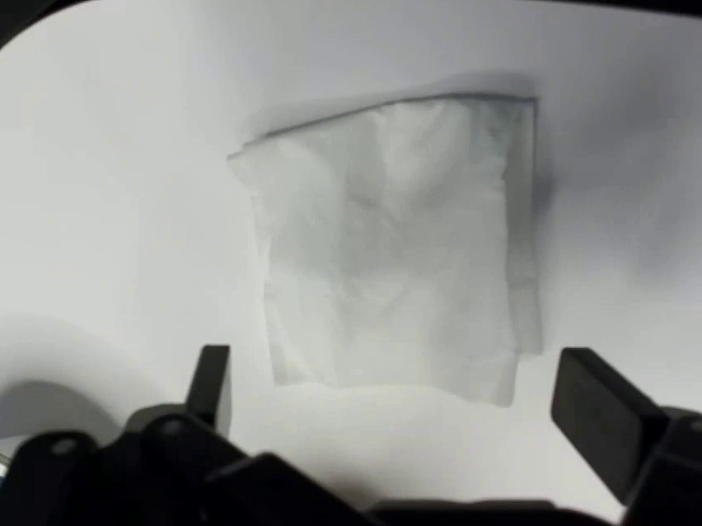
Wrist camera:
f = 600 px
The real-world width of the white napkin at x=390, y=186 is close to 106 millimeters.
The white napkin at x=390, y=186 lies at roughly 227 millimeters from the camera.
